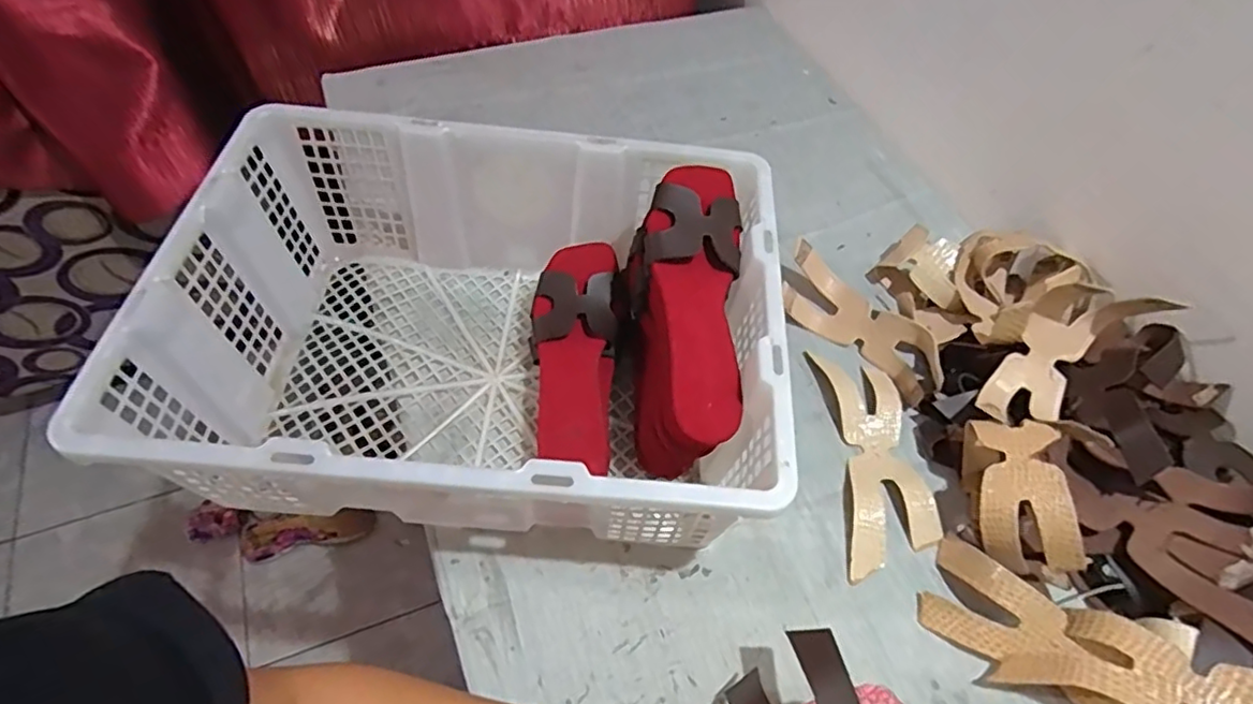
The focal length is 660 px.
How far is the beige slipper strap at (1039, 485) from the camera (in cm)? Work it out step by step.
Edges: (990, 420), (1023, 575)
Physical size parallel to the image plane ≈ 13.0 cm
Apparent size = sqrt((1023 - 990)^2 + (575 - 420)^2) = 158 px
Distance = focal length * physical size / apparent size = 660 * 13.0 / 158 = 54.3 cm
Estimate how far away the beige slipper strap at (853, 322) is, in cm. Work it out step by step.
Edges: (795, 262), (941, 369)
Physical size parallel to the image plane ≈ 18.7 cm
Apparent size = sqrt((941 - 795)^2 + (369 - 262)^2) = 181 px
Distance = focal length * physical size / apparent size = 660 * 18.7 / 181 = 68.2 cm
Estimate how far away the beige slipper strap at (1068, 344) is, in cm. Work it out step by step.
Edges: (976, 406), (1186, 306)
Physical size parallel to the image plane ≈ 20.8 cm
Apparent size = sqrt((1186 - 976)^2 + (406 - 306)^2) = 233 px
Distance = focal length * physical size / apparent size = 660 * 20.8 / 233 = 58.9 cm
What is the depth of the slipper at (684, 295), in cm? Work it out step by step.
Edges: (685, 166), (684, 453)
Physical size parallel to the image plane ≈ 23.6 cm
Apparent size = sqrt((685 - 684)^2 + (453 - 166)^2) = 287 px
Distance = focal length * physical size / apparent size = 660 * 23.6 / 287 = 54.3 cm
